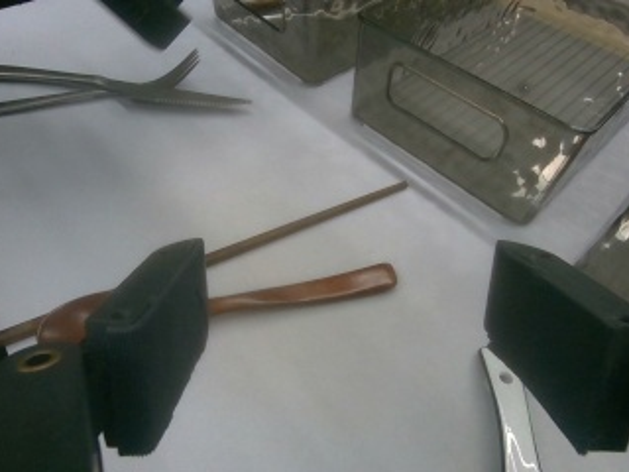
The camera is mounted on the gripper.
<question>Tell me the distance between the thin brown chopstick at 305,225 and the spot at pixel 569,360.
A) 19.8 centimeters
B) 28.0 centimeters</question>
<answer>A</answer>
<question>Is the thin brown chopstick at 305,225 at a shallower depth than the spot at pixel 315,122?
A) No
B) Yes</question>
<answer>B</answer>
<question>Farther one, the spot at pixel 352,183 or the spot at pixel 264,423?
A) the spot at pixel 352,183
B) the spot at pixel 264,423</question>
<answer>A</answer>
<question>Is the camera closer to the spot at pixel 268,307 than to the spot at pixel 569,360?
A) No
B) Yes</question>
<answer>A</answer>
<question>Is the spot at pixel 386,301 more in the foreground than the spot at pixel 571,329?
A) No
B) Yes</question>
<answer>A</answer>
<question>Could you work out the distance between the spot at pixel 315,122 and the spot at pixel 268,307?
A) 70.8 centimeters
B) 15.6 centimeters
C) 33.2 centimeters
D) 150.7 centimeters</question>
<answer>B</answer>
